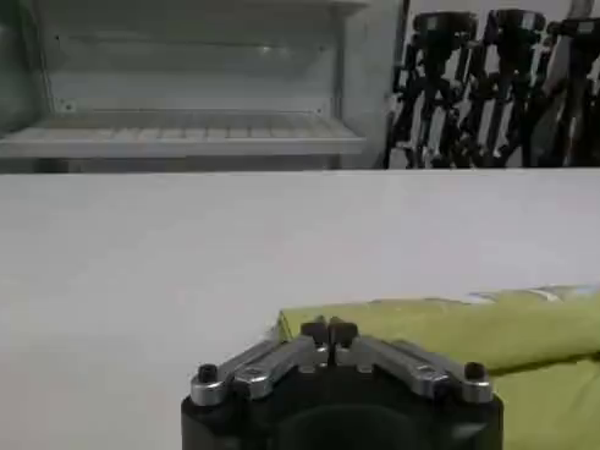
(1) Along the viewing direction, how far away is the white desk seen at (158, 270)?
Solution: 34.5 cm
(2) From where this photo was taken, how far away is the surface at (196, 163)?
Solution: 130.7 cm
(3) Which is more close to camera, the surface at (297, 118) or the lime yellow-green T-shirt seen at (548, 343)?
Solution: the lime yellow-green T-shirt seen at (548, 343)
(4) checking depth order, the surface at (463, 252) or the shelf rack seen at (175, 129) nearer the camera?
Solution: the surface at (463, 252)
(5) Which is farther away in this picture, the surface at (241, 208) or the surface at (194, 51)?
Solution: the surface at (194, 51)
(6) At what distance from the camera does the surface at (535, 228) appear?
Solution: 46.1 cm
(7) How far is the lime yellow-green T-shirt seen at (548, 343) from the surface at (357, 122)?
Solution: 95.5 cm
